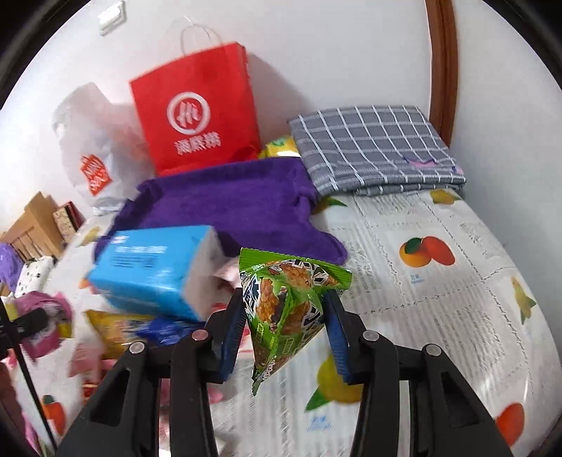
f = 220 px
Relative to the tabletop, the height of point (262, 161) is 3.4 cm.
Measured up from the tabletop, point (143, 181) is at 4.1 cm.
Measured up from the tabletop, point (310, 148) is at 5.4 cm.
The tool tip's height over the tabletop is 6.5 cm.
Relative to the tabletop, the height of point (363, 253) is 0.0 cm.
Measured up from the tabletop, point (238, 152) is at 5.3 cm.
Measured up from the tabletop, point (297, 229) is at 3.4 cm.
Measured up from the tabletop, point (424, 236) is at 0.0 cm.
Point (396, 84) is 17.6 cm above the tabletop.
